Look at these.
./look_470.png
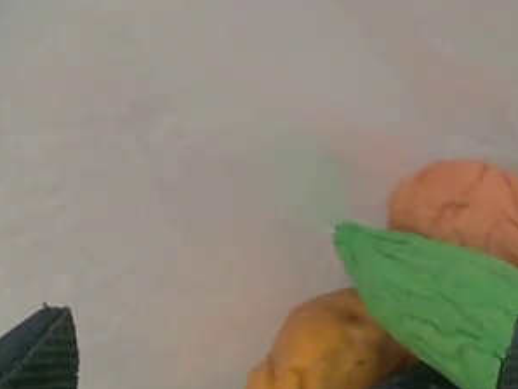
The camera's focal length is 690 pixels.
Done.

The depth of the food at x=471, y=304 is 20 cm.
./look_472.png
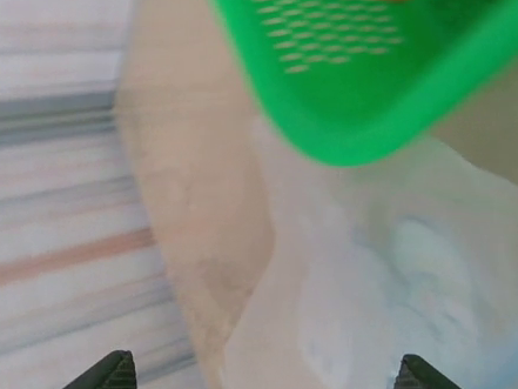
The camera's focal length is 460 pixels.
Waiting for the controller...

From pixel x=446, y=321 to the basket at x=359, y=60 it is 17 cm.
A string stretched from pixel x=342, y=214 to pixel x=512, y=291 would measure 13 cm.
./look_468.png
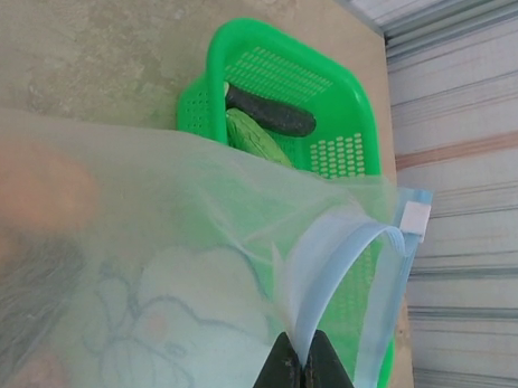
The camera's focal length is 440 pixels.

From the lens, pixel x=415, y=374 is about 80 cm away.
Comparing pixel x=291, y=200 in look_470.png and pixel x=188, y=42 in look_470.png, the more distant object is pixel x=188, y=42 in look_470.png.
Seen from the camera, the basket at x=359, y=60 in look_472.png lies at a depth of 22 cm.
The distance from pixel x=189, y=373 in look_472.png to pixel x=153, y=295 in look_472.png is 15 cm.
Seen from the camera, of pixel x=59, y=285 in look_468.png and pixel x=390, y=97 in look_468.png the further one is pixel x=390, y=97 in look_468.png.
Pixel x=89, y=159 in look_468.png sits 36 cm from the camera.
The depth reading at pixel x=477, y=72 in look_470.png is 34 cm.
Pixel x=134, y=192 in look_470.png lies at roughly 38 cm from the camera.
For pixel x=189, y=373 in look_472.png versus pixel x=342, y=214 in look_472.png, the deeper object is pixel x=189, y=373 in look_472.png.
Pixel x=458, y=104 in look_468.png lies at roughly 79 cm from the camera.
